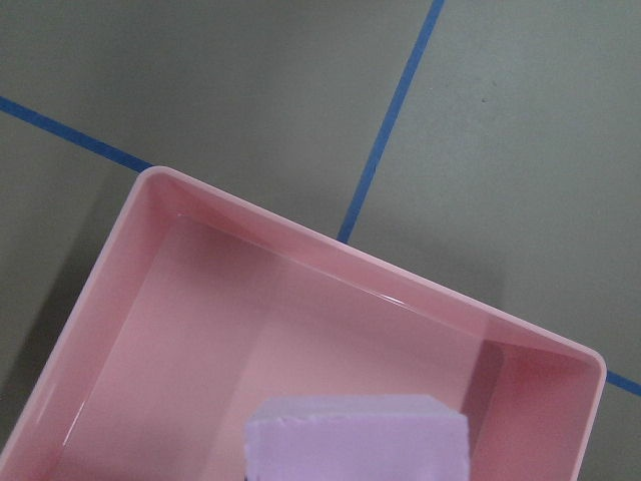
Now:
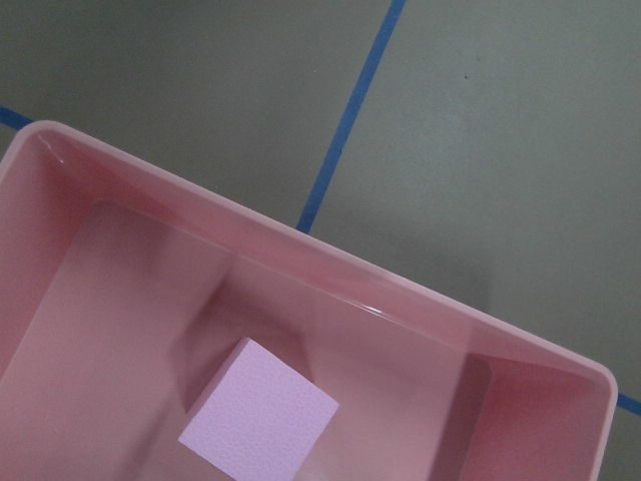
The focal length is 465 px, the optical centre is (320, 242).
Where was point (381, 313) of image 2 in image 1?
[412, 307]
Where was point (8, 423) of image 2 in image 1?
[113, 396]
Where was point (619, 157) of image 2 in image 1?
[620, 168]
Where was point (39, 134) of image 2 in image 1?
[153, 176]
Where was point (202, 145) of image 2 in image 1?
[259, 168]
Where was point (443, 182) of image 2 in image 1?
[462, 194]
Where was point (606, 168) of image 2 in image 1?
[608, 178]
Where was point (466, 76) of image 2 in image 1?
[483, 100]
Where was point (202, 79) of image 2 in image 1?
[258, 111]
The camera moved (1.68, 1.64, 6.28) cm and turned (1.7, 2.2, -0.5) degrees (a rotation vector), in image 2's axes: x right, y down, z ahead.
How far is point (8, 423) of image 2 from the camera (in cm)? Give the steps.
Same point in image 1: (113, 396)
Lens distortion: small
Corrected for the turn = (113, 396) rotated by (-1.7, -2.2, 0.5) degrees = (87, 413)
Shift in x = 87 - 8 = 79 px
Pixels from centre = 87 - 320 = -233 px
Depth = (focal length * move right - pixels from centre * move ahead) / shift = (465 * 1.68 - (-233) * 6.28) / 79 = (781.2 - (-1463.24)) / 79 = 2244.44 / 79 = 28.4 cm
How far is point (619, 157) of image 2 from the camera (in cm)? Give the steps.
Same point in image 1: (620, 168)
Lens distortion: small
Corrected for the turn = (620, 168) rotated by (-1.7, -2.2, 0.5) degrees = (595, 186)
Shift in y = 186 - 157 = 29 px
Pixels from centre = 186 - 242 = -56 px
Depth = (focal length * move down - pixels from centre * move ahead) / shift = (465 * 1.64 - (-56) * 6.28) / 29 = (762.6 - (-351.68)) / 29 = 1114.28 / 29 = 38.4 cm
